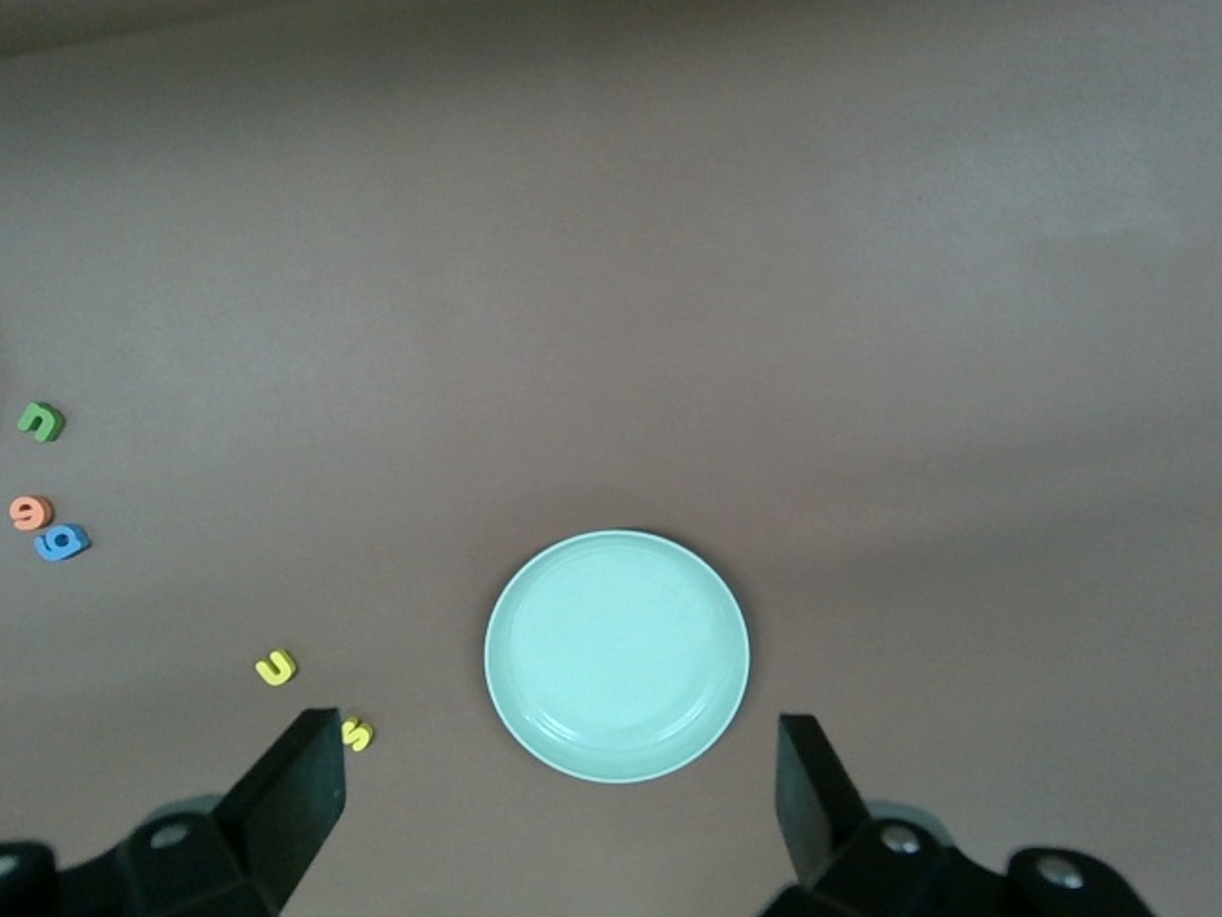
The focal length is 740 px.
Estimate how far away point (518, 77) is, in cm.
52.1
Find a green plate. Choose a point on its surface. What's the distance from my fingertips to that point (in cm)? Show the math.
Where the fingertips would meet: at (566, 730), depth ~ 16.4 cm
Green plate: at (617, 656), depth ~ 57.2 cm
Ahead = object depth - fingertip depth = 57.2 - 16.4 = 40.8 cm
Right of the fingertips ~ 1.2 cm
Down from the fingertips ~ 9.1 cm
Straight-line distance = sqrt(ahead**2 + right**2 + down**2) = sqrt(40.8**2 + 1.2**2 + 9.1**2) = 41.8 cm
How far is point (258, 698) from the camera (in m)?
0.583
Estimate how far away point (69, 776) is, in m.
0.592
